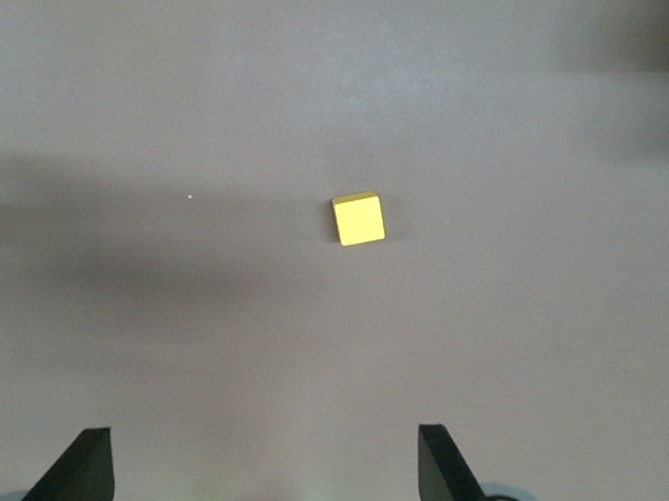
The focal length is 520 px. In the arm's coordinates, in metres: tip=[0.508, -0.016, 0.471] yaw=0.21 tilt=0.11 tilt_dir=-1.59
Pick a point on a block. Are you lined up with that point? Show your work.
Block: pixel (359, 219)
Going straight down, the gripper lands at: (296, 210)
Gap right in the picture ≈ 0.071 m
Gap up in the picture ≈ -0.004 m
Picture right, in the arm's axes = (cos(yaw), sin(yaw)) = (cos(0.21), sin(0.21)) = (0.978, 0.208)
Picture up, in the arm's axes = (-sin(yaw), cos(yaw)) = (-0.208, 0.978)
Move = gap right × picture right + gap up × picture up = 0.071 × (0.978, 0.208) + (-0.004) × (-0.208, 0.978) = (0.070, 0.011) m
Goal = tip + move = (0.508, -0.016) + (0.070, 0.011) = (0.578, -0.005) m
Length of the move = √(0.070² + 0.011²) = 0.071 m
Lined up (within 0.02 m)? 0.071 ≥ 0.02, so no
